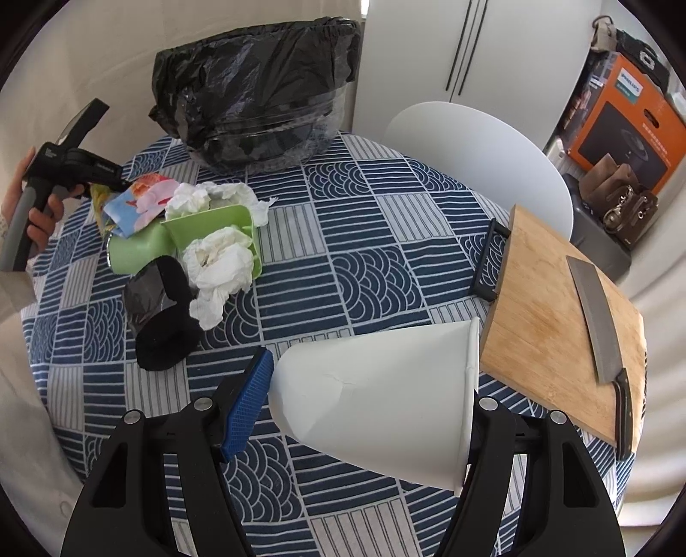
Find the white chair. Give the pixel, then the depth in cm. If something is missing from the image, reply "not visible".
=> (479, 154), 38.4 cm
Point to a green tray, then give the depth in cm. If something is missing from the image, reply "not visible".
=> (214, 223), 20.8 cm
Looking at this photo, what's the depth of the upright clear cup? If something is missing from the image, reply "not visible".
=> not visible
